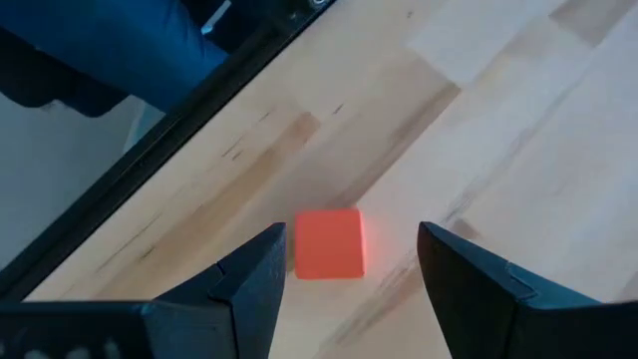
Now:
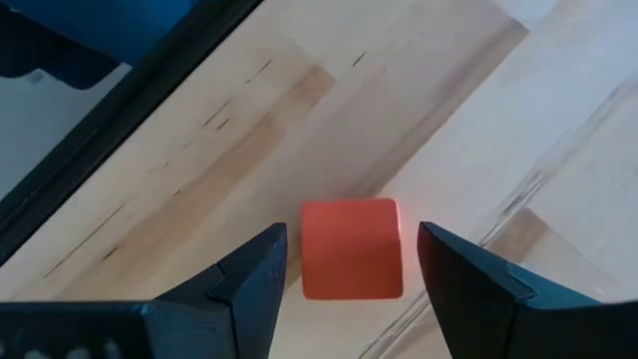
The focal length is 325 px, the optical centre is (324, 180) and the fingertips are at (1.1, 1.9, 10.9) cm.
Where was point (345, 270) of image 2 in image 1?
[326, 258]
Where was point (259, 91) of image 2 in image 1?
[265, 130]
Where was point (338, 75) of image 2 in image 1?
[323, 120]
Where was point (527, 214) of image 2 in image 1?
[461, 223]
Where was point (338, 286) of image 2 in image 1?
[321, 269]
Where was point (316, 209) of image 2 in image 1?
[306, 217]
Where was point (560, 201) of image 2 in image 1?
[485, 213]
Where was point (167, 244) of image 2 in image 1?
[192, 246]
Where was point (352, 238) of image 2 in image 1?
[331, 235]
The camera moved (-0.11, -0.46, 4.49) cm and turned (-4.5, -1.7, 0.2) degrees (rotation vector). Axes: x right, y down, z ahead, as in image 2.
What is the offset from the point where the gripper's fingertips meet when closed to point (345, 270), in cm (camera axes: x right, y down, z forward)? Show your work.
In image 1: (326, 258)
Lens distortion: small
With the camera's turn undone = (326, 258) rotated by (4.5, 1.7, -0.2) degrees = (336, 231)
Shift in y = 231 − 270 = -39 px
Pixels from centre = 231 − 180 = 51 px
Depth = (focal length × move down − pixels from centre × move ahead) ÷ shift = (325 × (-0.46) − 51 × 4.49) ÷ (-39) = (-149.5 − 228.99) ÷ (-39) = -378.49 ÷ (-39) = 9.7 cm
Right of the camera = (x − centre x) × depth ÷ focal length = (345 − 324) × 9.7 ÷ 325 = 0.6 cm
Down from the camera = (y − centre y) × depth ÷ focal length = (270 − 180) × 9.7 ÷ 325 = 2.7 cm
Offset = (right, down, depth) − fingertips = (0.6, 2.7, 9.7) − (1.1, 1.9, 10.9) = (-0.5, 0.8, -1.2) cm
Between the fingers? yes
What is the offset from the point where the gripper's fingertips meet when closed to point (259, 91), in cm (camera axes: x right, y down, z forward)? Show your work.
In image 1: (265, 130)
Lens distortion: small, but the parallax is too slight for a reliable depth
Depth ≈ 13.6 cm
Right of the camera = (x − centre x) × depth ÷ focal length = (259 − 324) × 13.6 ÷ 325 = -2.7 cm
Down from the camera = (y − centre y) × depth ÷ focal length = (91 − 180) × 13.6 ÷ 325 = -3.7 cm
Offset = (right, down, depth) − fingertips = (-2.7, -3.7, 13.6) − (1.1, 1.9, 10.9) = (-3.8, -5.6, 2.7) cm
Between the fingers? no
